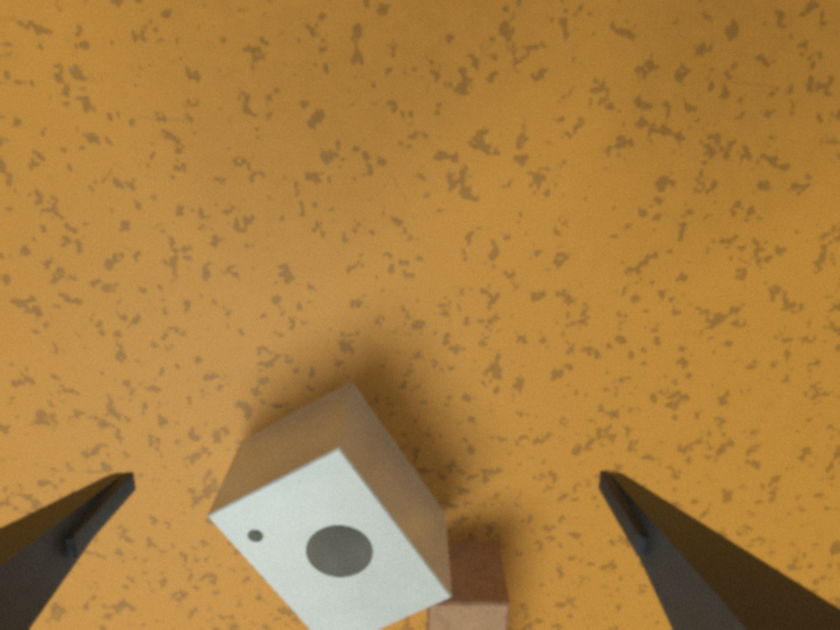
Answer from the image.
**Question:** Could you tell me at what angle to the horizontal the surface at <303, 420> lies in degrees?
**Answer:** About 90°.

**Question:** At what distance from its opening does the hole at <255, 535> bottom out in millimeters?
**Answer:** About 4 mm.

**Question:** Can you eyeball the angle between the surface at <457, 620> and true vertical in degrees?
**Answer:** About 90°.

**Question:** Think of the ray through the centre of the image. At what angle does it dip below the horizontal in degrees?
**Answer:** About 68°.

